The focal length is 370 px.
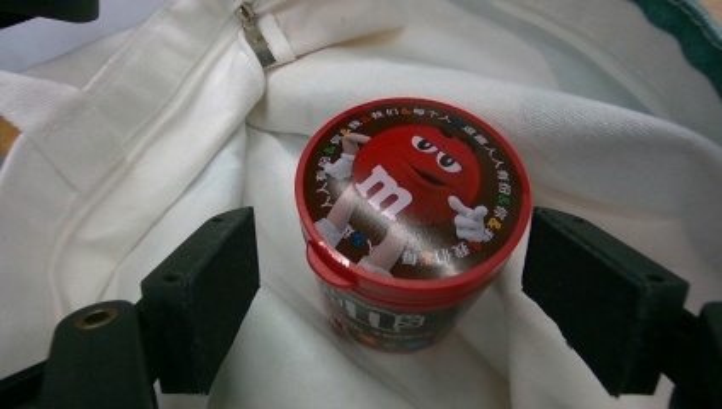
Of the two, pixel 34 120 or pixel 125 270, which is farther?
pixel 125 270

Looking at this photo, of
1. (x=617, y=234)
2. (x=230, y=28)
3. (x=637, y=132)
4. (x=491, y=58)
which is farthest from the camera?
(x=230, y=28)

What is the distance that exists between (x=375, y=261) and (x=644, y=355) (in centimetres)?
5.4

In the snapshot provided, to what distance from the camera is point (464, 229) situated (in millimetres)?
91

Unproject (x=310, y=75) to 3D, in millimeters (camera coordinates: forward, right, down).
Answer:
(174, -23, -60)

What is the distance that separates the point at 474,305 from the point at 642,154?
0.271ft

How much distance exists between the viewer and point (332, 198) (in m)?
0.10

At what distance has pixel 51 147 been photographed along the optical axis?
12.2cm

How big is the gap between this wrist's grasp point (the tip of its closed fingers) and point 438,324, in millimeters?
34

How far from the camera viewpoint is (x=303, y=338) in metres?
0.14

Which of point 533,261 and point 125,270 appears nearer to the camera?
point 533,261

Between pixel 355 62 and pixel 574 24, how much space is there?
8.9 cm

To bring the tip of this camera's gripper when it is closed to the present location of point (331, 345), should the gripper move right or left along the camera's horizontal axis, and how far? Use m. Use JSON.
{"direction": "left", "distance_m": 0.020}

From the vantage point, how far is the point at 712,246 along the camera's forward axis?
10.6 cm

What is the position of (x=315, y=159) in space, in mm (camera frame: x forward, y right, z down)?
(105, -13, -13)

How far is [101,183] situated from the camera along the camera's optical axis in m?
0.14

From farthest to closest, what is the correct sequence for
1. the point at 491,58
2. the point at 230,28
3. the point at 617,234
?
the point at 230,28 → the point at 491,58 → the point at 617,234

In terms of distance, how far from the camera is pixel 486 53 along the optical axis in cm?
16.5

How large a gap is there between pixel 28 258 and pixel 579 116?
0.17 m

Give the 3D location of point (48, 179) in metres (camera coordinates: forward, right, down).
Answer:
(0.122, -0.104, -0.008)

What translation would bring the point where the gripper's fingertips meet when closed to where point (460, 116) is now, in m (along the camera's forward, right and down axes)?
(0.001, 0.022, -0.033)

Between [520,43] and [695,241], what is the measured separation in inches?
3.68

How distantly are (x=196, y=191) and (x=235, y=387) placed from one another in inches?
3.16

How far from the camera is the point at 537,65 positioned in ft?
0.48

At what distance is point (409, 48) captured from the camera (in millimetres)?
199

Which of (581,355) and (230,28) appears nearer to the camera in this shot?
(581,355)

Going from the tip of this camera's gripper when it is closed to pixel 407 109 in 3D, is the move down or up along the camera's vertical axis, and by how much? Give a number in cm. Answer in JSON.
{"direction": "up", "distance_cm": 3.6}
